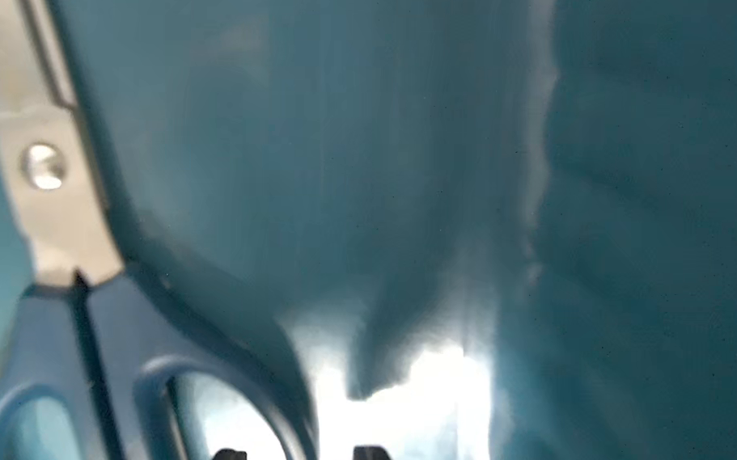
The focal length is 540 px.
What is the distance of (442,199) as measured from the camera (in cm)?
10.2

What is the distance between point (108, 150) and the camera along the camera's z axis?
8.9 cm

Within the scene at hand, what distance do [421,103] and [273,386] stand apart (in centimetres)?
5.6

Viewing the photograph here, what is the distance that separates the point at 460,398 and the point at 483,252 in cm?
2.8

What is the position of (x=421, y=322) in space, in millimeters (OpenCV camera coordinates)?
(9, 16, 108)

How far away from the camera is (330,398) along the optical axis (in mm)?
110

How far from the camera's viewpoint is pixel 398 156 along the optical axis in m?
0.098

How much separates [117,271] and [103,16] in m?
0.041

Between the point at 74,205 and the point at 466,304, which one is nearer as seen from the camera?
the point at 74,205

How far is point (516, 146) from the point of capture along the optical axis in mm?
100

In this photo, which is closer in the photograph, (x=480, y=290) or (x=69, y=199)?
(x=69, y=199)

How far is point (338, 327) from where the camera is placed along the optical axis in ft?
0.348

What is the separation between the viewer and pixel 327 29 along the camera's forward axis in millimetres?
90

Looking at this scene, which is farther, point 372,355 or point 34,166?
point 372,355

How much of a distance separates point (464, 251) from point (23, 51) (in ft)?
0.269

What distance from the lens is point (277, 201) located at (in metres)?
0.098

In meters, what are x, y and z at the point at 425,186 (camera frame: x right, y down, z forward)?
(0.009, -0.008, 0.101)

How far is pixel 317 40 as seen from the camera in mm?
90

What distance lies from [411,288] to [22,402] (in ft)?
0.245

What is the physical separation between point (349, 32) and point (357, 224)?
0.104ft

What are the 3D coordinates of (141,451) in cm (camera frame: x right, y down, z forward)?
(-4.2, 3.7, 9.7)
